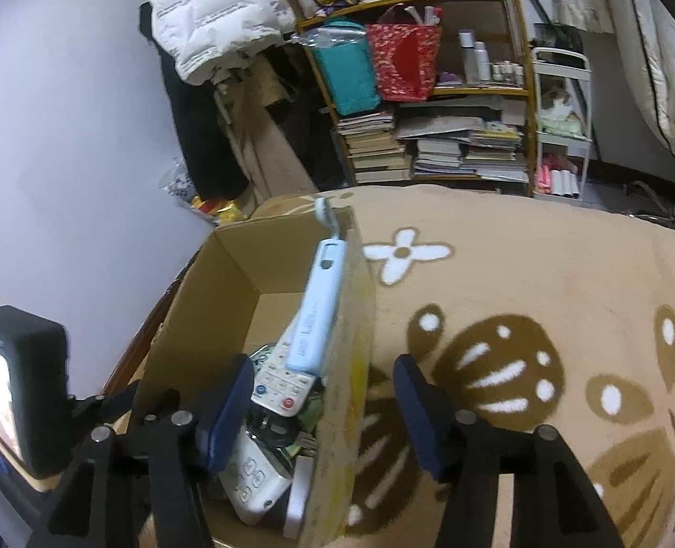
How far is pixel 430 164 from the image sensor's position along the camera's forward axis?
0.97 metres

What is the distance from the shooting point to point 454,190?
1.357 ft

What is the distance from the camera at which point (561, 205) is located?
1.044ft

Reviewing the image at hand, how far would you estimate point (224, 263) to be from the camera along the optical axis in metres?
0.28

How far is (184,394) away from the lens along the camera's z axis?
21.3 centimetres

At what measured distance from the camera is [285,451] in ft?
0.63

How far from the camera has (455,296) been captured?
0.902ft

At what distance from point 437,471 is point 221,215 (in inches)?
45.32

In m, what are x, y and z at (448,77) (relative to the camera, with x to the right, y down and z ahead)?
(0.380, -0.662, 0.779)

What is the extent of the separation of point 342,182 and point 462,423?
117.5 cm

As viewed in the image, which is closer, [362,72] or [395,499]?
[395,499]

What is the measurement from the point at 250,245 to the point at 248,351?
0.371 feet

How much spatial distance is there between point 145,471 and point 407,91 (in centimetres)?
94.8

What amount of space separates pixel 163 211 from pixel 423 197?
103.1 centimetres

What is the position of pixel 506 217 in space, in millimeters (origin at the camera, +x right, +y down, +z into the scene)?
(219, -75, 330)

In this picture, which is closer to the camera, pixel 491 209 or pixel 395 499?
pixel 395 499

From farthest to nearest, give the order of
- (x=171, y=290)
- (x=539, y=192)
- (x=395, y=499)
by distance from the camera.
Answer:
(x=171, y=290) → (x=539, y=192) → (x=395, y=499)

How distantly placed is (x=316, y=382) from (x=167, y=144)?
1163 mm

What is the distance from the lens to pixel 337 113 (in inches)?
35.94

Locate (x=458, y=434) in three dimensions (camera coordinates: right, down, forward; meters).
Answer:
(0.035, 0.045, 0.070)

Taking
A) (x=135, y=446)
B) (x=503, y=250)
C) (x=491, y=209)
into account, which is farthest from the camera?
(x=491, y=209)

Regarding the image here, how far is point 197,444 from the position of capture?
0.07 m
